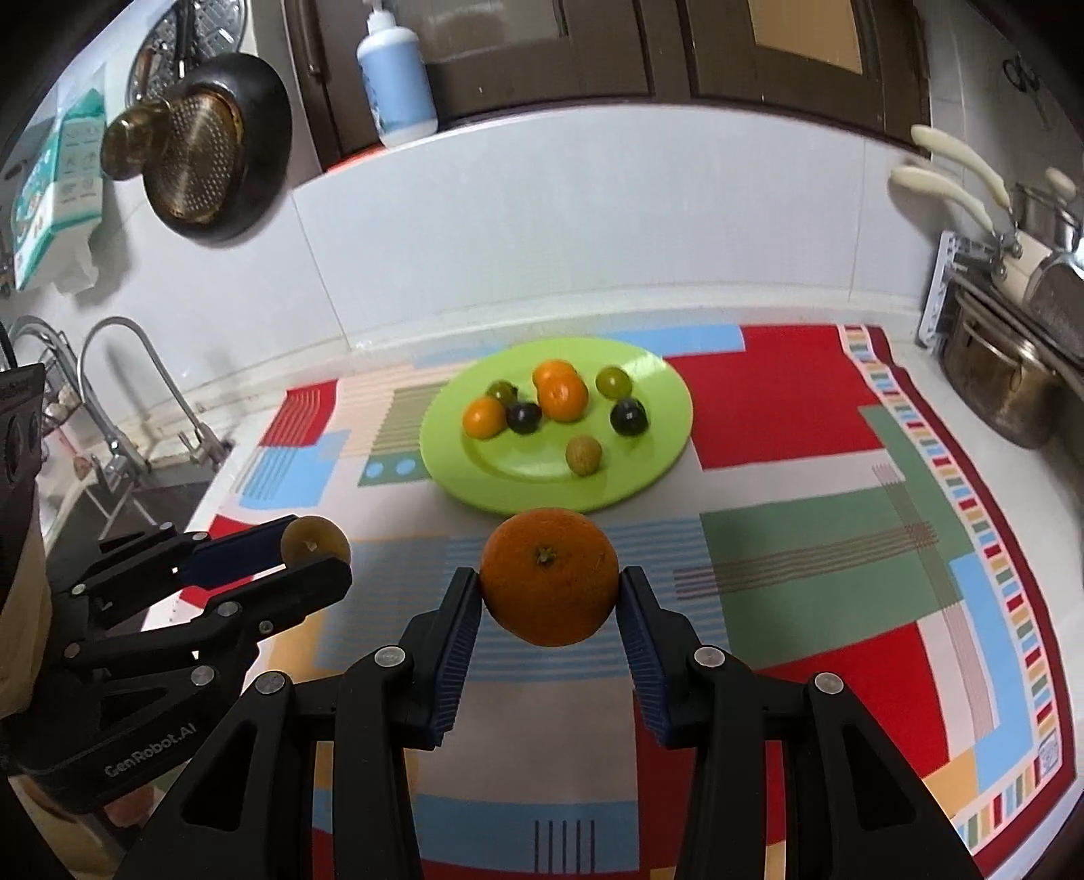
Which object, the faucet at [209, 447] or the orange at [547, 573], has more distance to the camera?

The faucet.

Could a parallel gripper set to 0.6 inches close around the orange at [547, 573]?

No.

